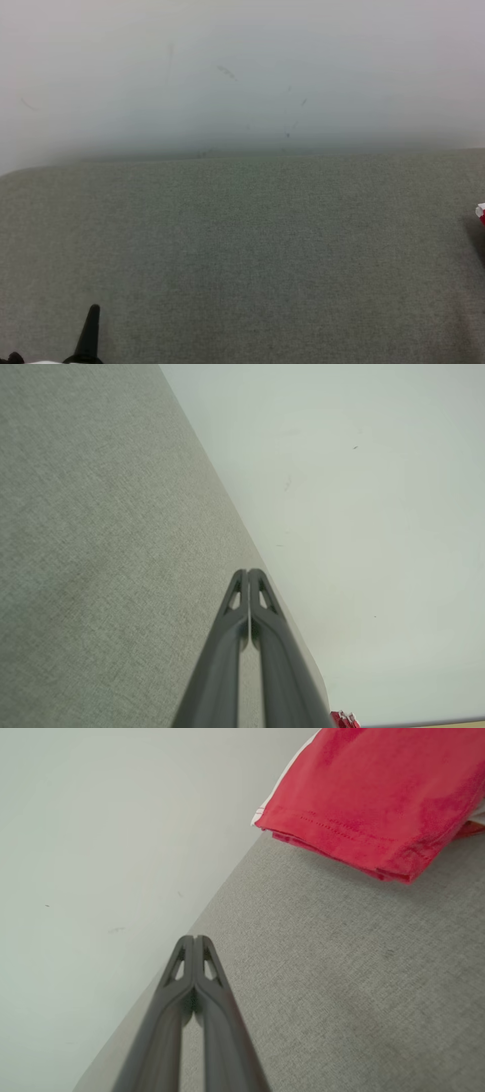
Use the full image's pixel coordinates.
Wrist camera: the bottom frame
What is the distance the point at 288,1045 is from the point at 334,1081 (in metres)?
0.04

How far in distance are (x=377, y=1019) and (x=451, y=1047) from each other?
0.118ft

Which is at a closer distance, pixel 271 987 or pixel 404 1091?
pixel 404 1091

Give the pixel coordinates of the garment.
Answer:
[367,786]

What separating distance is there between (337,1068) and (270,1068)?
5.1 cm

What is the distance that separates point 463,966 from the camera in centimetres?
15.4

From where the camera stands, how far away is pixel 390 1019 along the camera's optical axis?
0.17 metres

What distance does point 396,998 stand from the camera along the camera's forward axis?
0.17m

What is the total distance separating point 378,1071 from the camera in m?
0.16

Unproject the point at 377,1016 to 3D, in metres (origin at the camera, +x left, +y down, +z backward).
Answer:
(-0.076, 0.061, -0.172)

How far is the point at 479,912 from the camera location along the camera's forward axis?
0.16 meters

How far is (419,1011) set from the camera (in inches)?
6.25

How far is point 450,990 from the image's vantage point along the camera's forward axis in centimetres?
15.4

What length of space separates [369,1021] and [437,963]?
0.158 ft

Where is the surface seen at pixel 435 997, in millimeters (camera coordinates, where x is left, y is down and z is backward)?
(-97, 44, -156)

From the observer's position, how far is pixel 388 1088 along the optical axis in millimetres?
152
